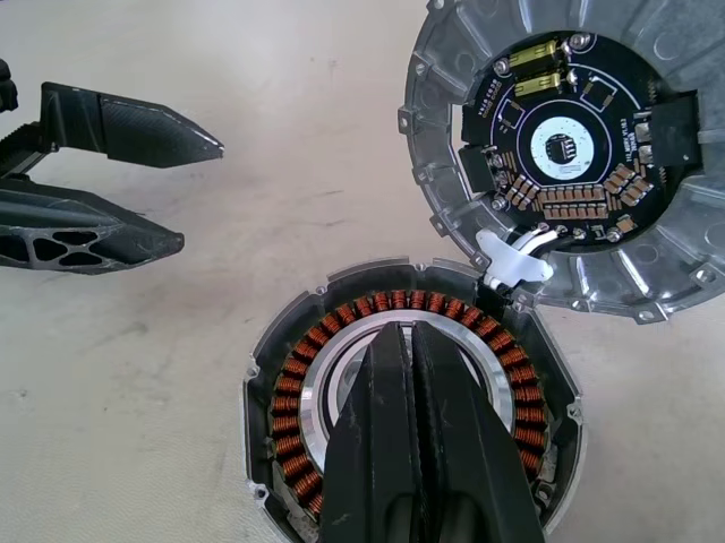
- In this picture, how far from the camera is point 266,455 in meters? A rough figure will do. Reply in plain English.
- Somewhere near 0.12 meters.
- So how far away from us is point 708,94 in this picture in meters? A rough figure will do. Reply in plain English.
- Roughly 0.08 meters.
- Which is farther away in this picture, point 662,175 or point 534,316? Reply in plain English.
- Point 534,316 is deeper.
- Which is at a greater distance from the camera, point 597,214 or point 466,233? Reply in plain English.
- Point 466,233 is deeper.
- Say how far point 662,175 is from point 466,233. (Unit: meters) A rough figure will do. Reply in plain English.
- The distance is about 0.05 meters.
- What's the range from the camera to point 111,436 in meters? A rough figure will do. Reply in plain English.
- Point 111,436 sits about 0.16 meters away.
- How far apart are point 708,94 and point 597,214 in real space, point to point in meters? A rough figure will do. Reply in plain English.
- Around 0.03 meters.
